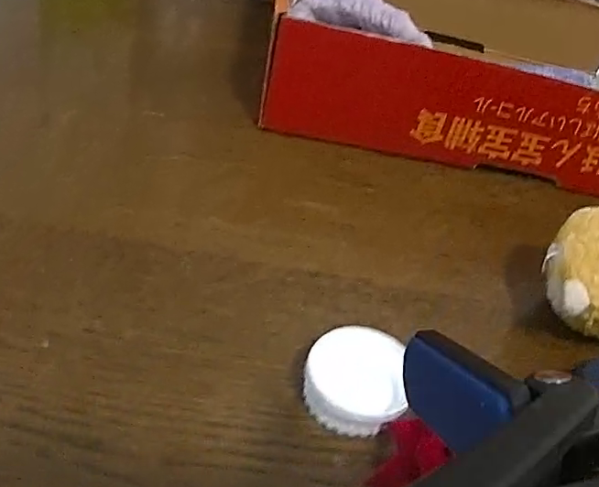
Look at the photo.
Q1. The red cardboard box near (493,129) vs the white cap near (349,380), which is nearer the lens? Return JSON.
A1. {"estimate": "white cap"}

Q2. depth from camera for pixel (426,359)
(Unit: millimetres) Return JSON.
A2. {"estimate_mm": 136}

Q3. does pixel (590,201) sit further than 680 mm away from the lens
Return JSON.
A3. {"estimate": false}

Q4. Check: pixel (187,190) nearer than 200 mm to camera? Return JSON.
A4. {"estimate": false}

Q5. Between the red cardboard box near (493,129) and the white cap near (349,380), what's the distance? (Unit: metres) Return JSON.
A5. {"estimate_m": 0.205}

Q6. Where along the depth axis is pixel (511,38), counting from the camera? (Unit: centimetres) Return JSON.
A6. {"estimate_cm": 56.6}

